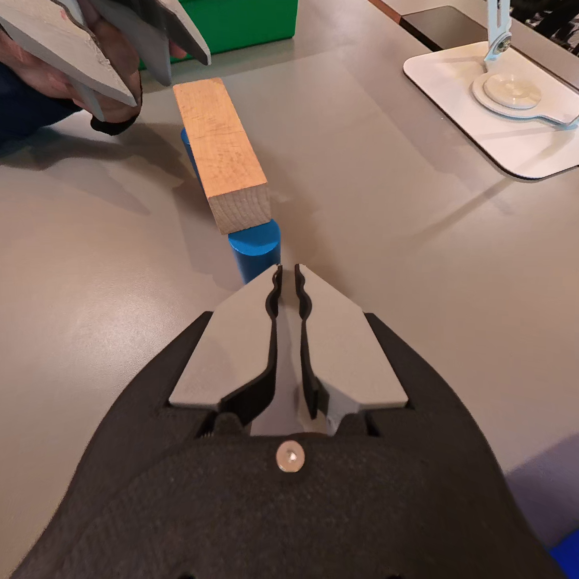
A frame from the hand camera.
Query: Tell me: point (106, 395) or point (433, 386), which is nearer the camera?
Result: point (433, 386)
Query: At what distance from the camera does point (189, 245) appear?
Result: 0.205 m
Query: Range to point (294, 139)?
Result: 0.259 m
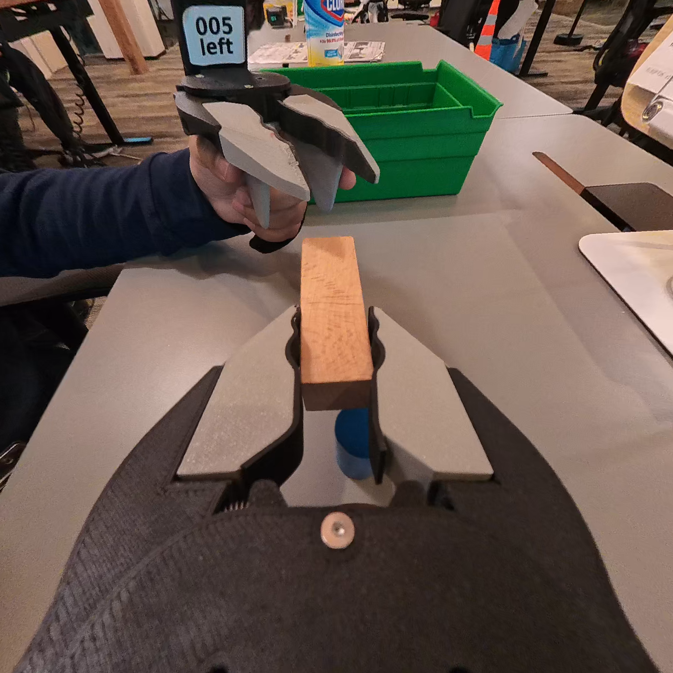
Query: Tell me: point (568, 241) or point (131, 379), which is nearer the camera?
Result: point (131, 379)
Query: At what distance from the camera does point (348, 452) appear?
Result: 0.141 m
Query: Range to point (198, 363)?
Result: 0.243 m
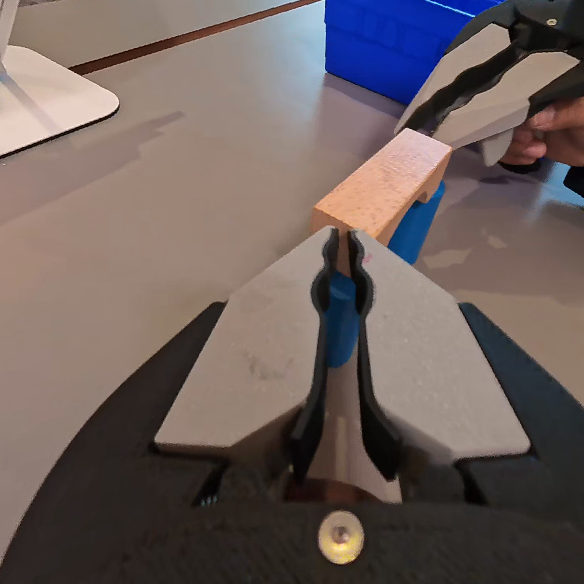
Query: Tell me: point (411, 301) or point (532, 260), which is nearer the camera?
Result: point (411, 301)
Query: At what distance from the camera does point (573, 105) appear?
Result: 0.220 m
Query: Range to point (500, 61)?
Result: 0.215 m
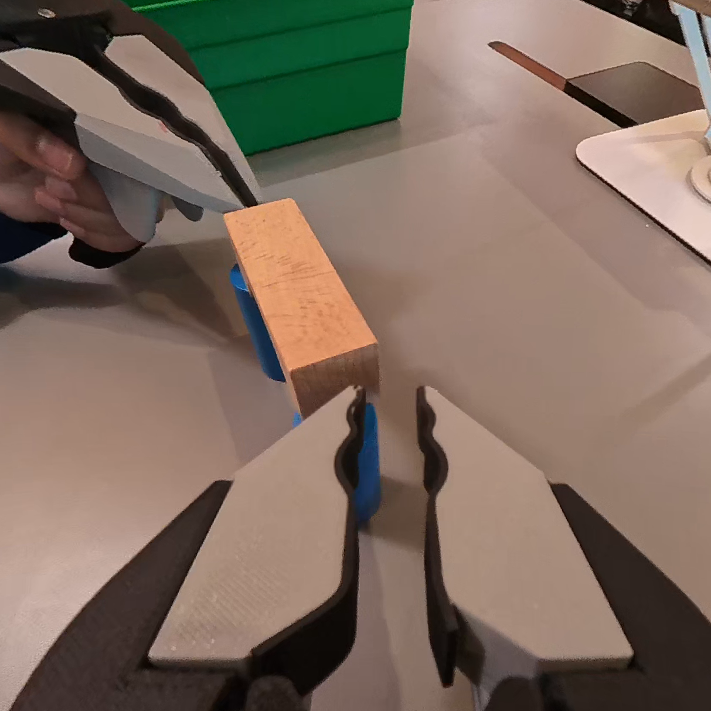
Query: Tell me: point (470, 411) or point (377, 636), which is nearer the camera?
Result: point (377, 636)
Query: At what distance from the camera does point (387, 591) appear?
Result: 0.178 m
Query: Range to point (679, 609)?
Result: 0.060 m
